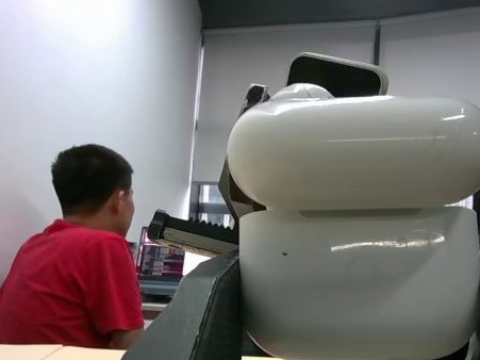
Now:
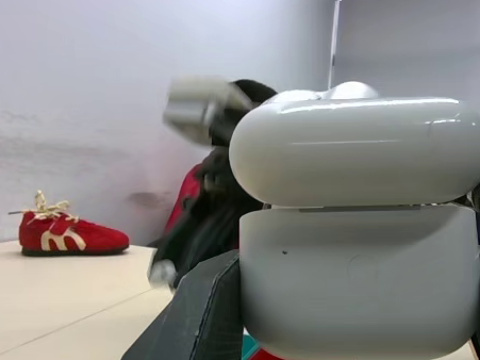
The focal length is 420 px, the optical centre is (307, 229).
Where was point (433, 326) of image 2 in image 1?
moved
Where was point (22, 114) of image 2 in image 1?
out of view
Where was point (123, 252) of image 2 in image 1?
out of view
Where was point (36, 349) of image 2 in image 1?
out of view
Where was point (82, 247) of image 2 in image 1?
out of view
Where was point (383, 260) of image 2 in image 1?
moved
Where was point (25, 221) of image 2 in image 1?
out of view
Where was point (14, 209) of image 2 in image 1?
out of view
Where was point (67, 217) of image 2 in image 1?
out of view
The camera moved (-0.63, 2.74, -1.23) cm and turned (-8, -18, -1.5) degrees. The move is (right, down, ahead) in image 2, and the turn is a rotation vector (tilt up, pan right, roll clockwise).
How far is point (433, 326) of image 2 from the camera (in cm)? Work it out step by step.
In image 1: it moved, so can't triangulate
Depth by eye ≈ 8.2 cm
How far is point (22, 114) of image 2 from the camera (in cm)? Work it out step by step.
In image 1: out of view, so can't triangulate
Depth by eye ≈ 79.0 cm
